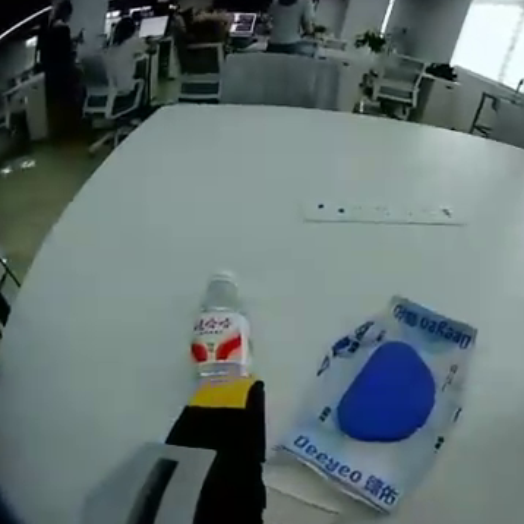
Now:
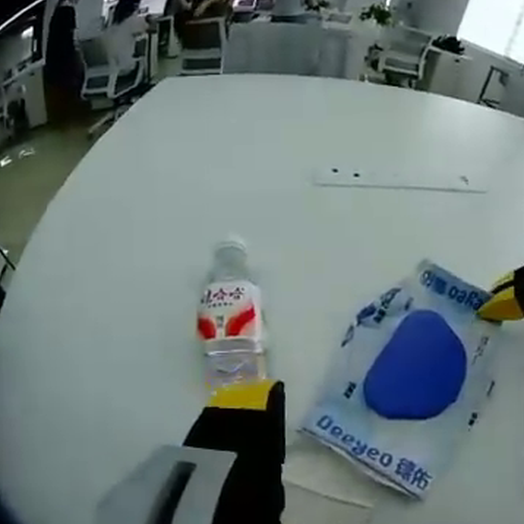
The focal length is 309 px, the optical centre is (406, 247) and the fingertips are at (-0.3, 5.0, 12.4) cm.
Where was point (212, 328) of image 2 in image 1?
[204, 352]
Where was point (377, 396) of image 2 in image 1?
[350, 420]
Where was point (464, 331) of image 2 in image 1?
[434, 360]
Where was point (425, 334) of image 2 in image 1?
[396, 363]
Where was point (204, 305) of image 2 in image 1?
[196, 332]
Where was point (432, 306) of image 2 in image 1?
[403, 338]
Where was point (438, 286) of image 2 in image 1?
[409, 318]
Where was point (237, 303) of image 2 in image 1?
[226, 331]
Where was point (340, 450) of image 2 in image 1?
[314, 466]
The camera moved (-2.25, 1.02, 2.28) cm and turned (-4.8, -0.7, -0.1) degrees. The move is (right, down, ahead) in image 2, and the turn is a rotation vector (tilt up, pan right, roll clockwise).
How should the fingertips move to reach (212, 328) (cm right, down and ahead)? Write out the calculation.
Match in image 1: (204, 352)
Lens distortion: too large to triangulate
Depth by eye: about 16.6 cm
Right of the camera: about -12.5 cm
Down from the camera: about 5.3 cm
Offset = (right, down, depth) - fingertips = (-12.5, 5.3, 16.6) - (-0.3, 5.0, 12.4) = (-12.2, 0.3, 4.2) cm
Would closing now pinch that exact spot? no
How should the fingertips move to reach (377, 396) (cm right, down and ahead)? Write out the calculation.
Match in image 1: (350, 420)
Lens distortion: too large to triangulate
Depth by eye: about 21.2 cm
Right of the camera: about -2.2 cm
Down from the camera: about 11.2 cm
Offset = (right, down, depth) - fingertips = (-2.2, 11.2, 21.2) - (-0.3, 5.0, 12.4) = (-1.9, 6.2, 8.8) cm
Would closing now pinch that exact spot? no
